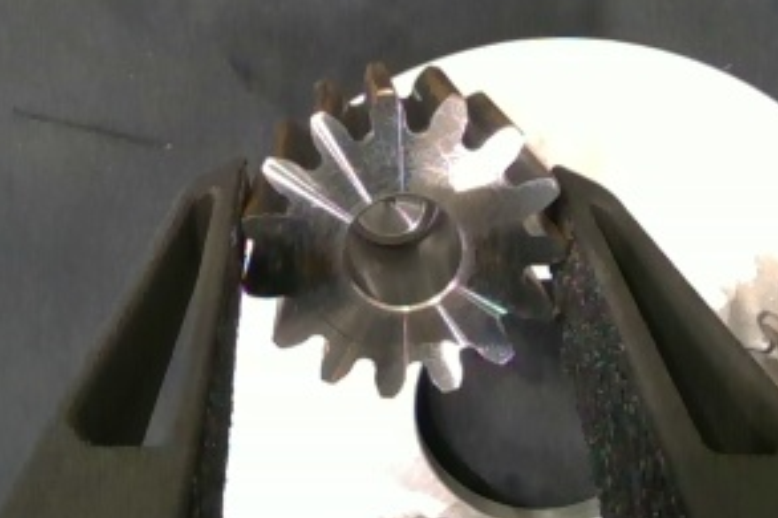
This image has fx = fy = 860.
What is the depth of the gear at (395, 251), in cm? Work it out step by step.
True size ≈ 3.6 cm
Edges: (319, 335), (509, 127)
Size in the image = √((509 − 319)² + (335 − 127)²) = 282 px
Distance = focal length × true size ÷ size in the image = 860 × 3.6 ÷ 282 = 11.0 cm
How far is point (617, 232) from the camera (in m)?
0.104
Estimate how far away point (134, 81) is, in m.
0.163
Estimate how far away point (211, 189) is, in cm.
11.1
